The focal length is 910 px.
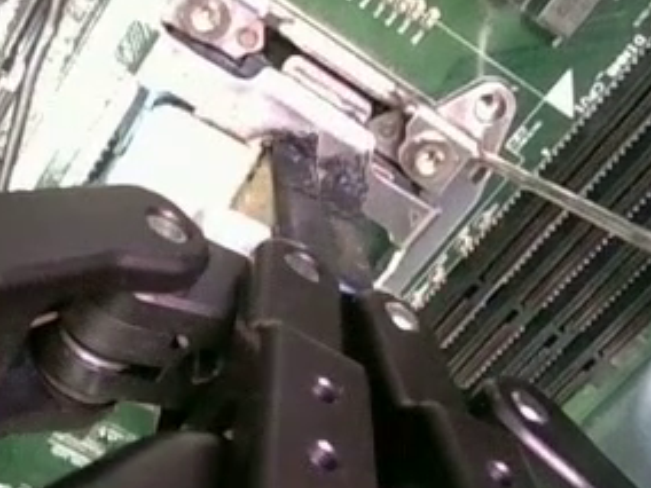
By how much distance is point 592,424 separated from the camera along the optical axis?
0.649 feet

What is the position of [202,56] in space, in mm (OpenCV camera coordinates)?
(-21, -31, 151)

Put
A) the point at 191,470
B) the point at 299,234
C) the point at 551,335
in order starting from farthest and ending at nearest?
1. the point at 551,335
2. the point at 299,234
3. the point at 191,470

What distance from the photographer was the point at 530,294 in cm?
18.2

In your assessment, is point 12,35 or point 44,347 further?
point 12,35

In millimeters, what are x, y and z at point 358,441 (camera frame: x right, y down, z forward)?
(3, 19, 89)

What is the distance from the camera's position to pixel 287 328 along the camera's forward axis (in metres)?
0.103

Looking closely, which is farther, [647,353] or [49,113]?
[647,353]

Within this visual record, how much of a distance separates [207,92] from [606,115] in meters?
0.071

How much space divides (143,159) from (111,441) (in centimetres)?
7.2

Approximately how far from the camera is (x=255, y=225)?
5.79 inches

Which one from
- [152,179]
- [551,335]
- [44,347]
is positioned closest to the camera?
[44,347]

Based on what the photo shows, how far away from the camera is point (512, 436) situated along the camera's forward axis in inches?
4.56

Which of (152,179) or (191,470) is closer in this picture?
(191,470)

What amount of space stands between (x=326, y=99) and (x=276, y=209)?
2.5 cm

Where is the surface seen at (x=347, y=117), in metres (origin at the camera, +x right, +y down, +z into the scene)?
(0.003, -0.021, 0.158)

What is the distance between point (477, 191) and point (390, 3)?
0.126ft

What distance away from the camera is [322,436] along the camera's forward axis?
8.6 cm

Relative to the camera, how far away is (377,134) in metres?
0.165

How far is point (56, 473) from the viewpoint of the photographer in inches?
7.88

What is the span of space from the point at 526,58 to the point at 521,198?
0.086 ft

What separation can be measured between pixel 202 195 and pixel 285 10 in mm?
35

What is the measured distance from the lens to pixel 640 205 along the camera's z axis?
0.573 ft
